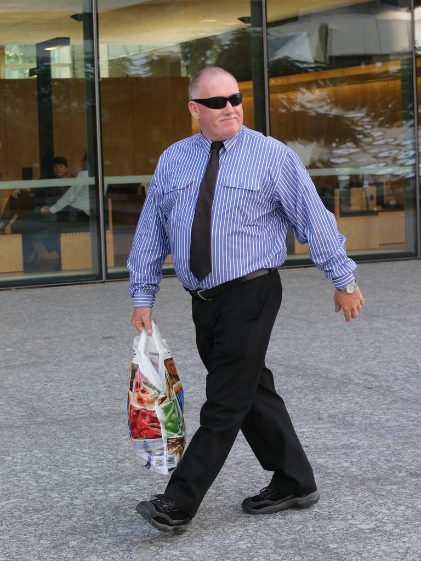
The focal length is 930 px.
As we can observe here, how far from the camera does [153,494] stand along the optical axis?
4.23 meters

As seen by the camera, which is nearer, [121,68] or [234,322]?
[234,322]

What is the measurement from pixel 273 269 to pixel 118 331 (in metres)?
4.83

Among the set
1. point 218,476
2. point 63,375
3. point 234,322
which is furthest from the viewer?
point 63,375

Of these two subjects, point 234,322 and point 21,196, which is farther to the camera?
point 21,196

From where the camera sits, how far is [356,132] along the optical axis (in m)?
13.8

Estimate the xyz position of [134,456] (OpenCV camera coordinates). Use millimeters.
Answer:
(-392, 910, 4785)

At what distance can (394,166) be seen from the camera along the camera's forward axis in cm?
1398

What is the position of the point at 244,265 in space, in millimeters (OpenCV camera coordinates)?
(138, -58, 3730)

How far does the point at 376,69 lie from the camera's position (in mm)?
13719

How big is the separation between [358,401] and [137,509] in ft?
7.71

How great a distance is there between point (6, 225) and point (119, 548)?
909 cm

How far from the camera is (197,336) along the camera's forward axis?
3.85 meters

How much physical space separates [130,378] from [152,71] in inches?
372

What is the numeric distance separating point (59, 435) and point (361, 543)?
2173 millimetres

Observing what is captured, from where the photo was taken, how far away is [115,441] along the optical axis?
5062 millimetres

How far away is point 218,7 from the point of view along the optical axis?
512 inches

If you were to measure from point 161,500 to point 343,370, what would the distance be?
10.3ft

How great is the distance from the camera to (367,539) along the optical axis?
3.61m

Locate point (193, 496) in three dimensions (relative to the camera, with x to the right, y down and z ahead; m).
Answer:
(-0.07, 0.85, 3.67)

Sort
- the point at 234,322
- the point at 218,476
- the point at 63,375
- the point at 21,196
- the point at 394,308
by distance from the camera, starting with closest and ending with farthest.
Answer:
1. the point at 234,322
2. the point at 218,476
3. the point at 63,375
4. the point at 394,308
5. the point at 21,196

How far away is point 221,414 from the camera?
3.70 metres

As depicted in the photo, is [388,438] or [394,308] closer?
[388,438]
